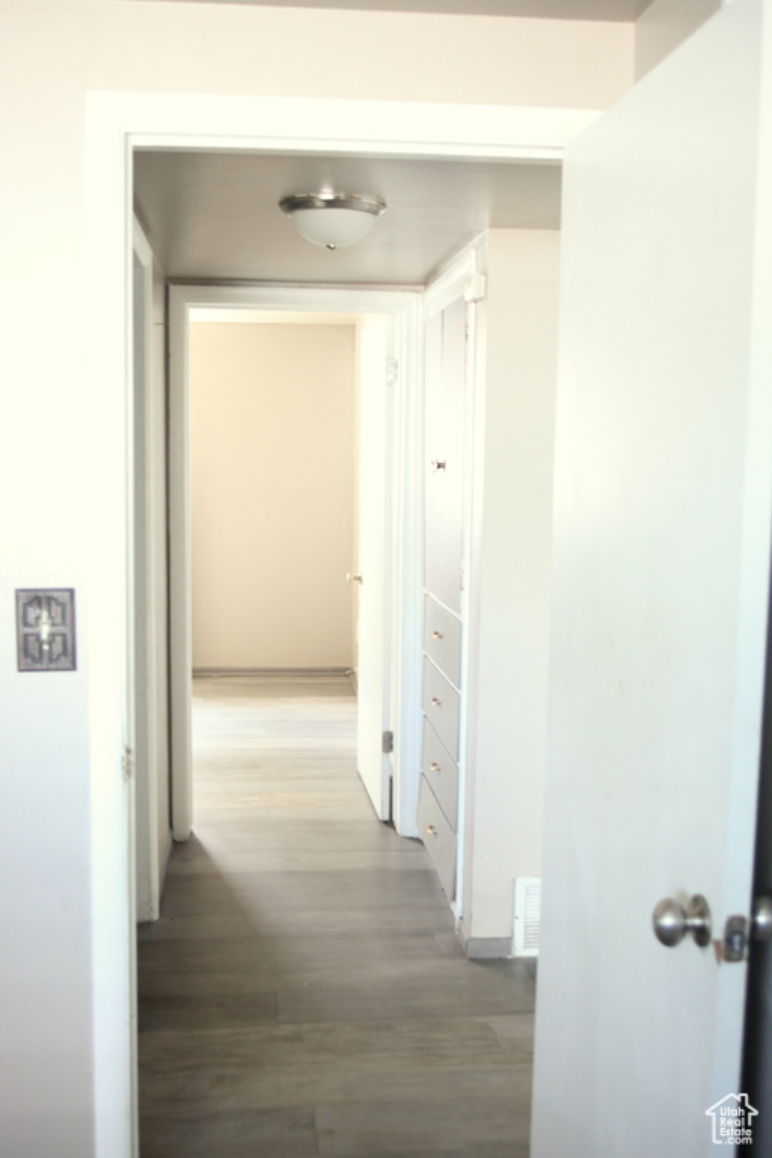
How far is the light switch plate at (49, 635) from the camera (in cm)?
179.6
